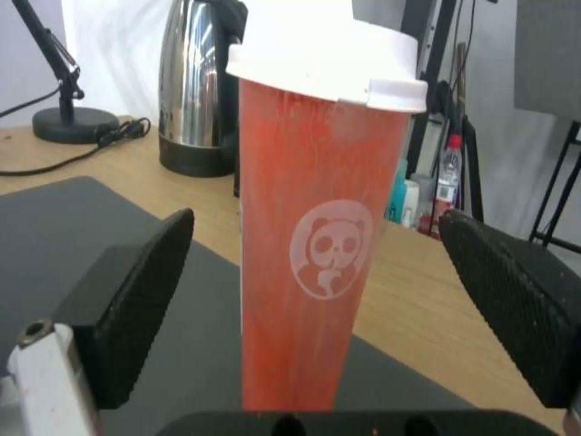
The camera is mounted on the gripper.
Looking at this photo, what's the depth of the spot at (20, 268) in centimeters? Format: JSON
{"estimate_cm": 27.7}
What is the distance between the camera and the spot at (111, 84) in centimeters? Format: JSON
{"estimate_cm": 81.9}
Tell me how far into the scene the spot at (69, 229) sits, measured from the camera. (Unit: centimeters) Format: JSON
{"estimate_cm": 34.0}
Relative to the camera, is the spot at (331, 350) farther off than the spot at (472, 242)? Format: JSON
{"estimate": true}
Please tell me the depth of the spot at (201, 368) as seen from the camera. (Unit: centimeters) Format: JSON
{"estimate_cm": 22.7}
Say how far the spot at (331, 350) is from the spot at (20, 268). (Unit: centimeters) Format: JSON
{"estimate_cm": 30.6}
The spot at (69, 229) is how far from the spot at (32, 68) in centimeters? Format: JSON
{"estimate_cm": 74.2}
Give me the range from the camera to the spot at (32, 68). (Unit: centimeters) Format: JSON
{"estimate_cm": 81.9}
